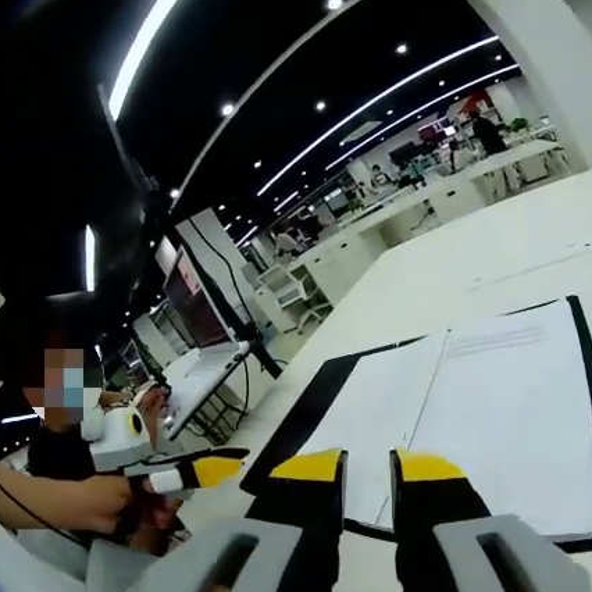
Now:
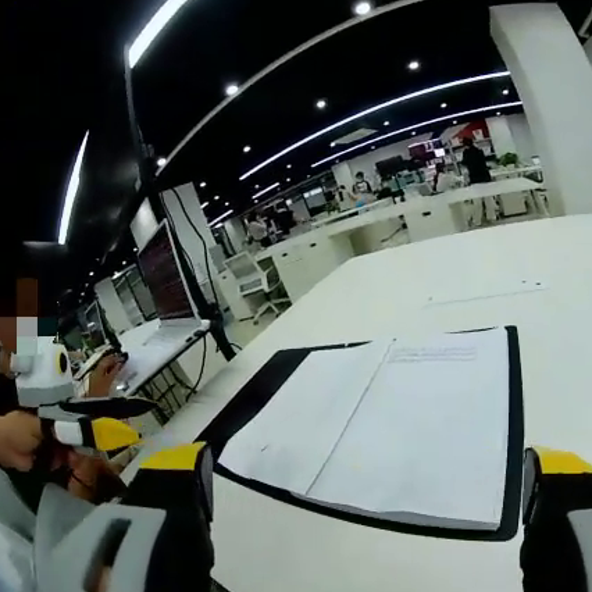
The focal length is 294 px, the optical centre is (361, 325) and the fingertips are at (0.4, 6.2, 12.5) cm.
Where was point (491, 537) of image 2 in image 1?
[587, 546]
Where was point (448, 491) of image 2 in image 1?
[536, 500]
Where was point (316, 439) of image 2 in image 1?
[380, 456]
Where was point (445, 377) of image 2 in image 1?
[513, 365]
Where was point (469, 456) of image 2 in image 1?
[554, 455]
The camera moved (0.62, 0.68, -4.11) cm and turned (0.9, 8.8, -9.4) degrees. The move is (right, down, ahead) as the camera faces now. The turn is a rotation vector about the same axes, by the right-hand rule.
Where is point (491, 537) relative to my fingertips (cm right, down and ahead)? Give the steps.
Match in image 1: (587, 546)
Lens distortion: too large to triangulate
Depth by eye ≈ 16.9 cm
Right of the camera ≈ 10.1 cm
Down from the camera ≈ 16.5 cm
From the fingertips = (right, down, depth) − fingertips = (10.1, 16.5, 16.9) − (0.4, 6.2, 12.5) = (9.7, 10.3, 4.4) cm
Is that point where the fingertips would close? no
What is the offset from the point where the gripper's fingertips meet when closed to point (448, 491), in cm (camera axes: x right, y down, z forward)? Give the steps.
Match in image 1: (536, 500)
Lens distortion: too large to triangulate
Depth by eye ≈ 21.4 cm
Right of the camera ≈ 7.4 cm
Down from the camera ≈ 14.1 cm
From the fingertips = (right, down, depth) − fingertips = (7.4, 14.1, 21.4) − (0.4, 6.2, 12.5) = (7.0, 7.9, 8.9) cm
Is that point where the fingertips would close? no
